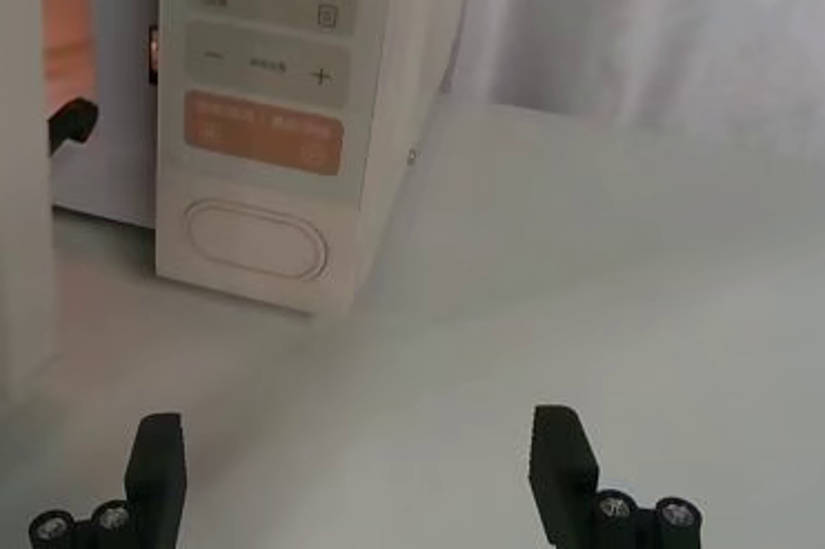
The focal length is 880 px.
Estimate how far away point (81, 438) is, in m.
0.298
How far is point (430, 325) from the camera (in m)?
0.368
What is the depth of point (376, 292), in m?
0.384
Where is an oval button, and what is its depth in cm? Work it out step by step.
Position in the image: (247, 236)
Endpoints: (185, 226), (326, 254)
Size in the image = √((326 − 185)² + (254 − 226)²) = 144 px
Actual size ≈ 5.7 cm
Distance from the camera = focal length × actual size ÷ size in the image = 880 × 5.7 ÷ 144 = 34.8 cm
